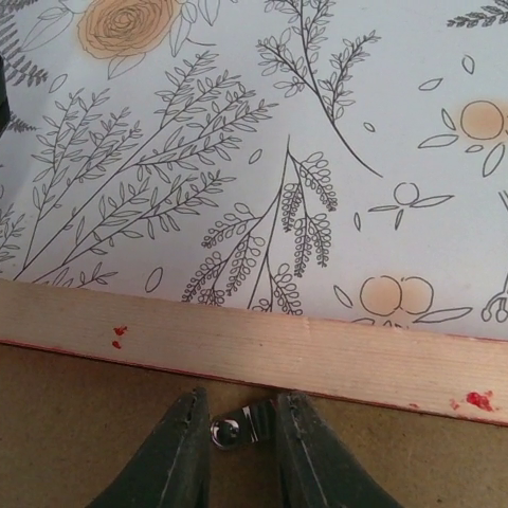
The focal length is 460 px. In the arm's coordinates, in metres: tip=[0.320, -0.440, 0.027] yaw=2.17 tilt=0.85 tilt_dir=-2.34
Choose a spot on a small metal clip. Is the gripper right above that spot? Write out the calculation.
Small metal clip: at (247, 425)
Going straight down, the gripper lands at: (249, 420)
Error right in the picture ~ -0.001 m
Error up in the picture ~ -0.001 m
Picture right, in the arm's axes = (cos(yaw), sin(yaw)) = (cos(2.17), sin(2.17)) = (-0.564, 0.826)
Picture up, in the arm's axes = (-sin(yaw), cos(yaw)) = (-0.826, -0.564)
Move = error right * picture right + error up * picture up = -0.001 * (-0.564, 0.826) + (-0.001) * (-0.826, -0.564) = (0.001, 0.000) m
Goal = tip + move = (0.320, -0.440) + (0.001, 0.000) = (0.321, -0.440) m
Distance to move = sqrt(0.001**2 + 0.000**2) = 0.001 m
Lined up (within 0.02 m)? 0.001 < 0.02, so yes
